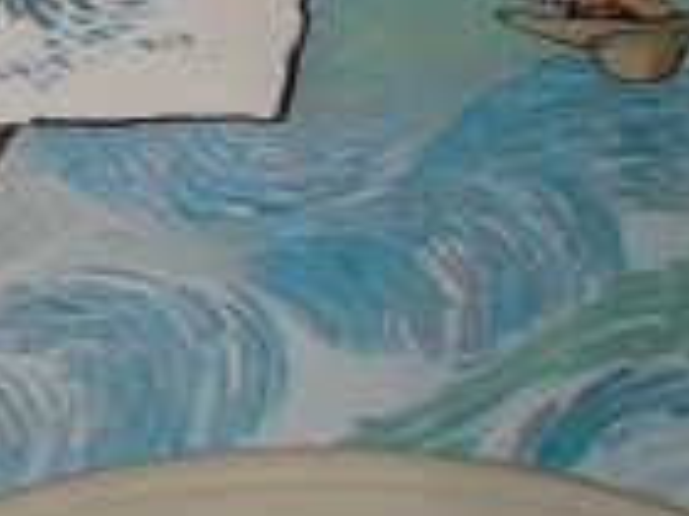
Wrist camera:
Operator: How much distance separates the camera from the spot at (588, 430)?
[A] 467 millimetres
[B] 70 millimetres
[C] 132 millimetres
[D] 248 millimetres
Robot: [B] 70 millimetres
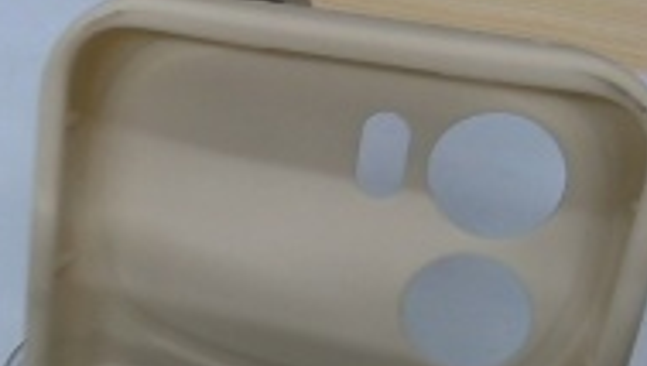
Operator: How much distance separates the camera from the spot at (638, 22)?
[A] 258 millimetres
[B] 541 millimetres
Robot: [A] 258 millimetres
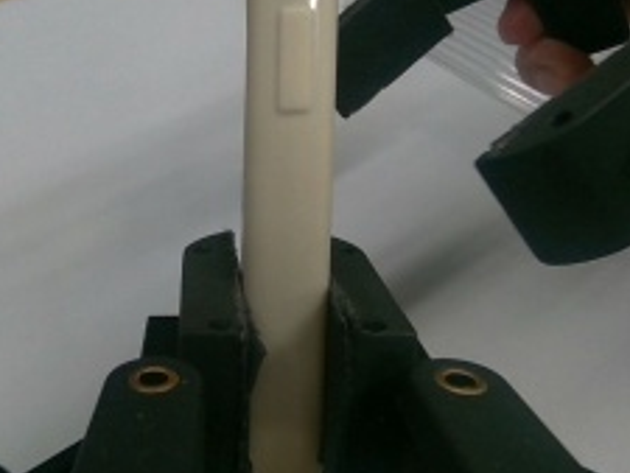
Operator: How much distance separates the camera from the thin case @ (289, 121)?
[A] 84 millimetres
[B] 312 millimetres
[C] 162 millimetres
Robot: [A] 84 millimetres
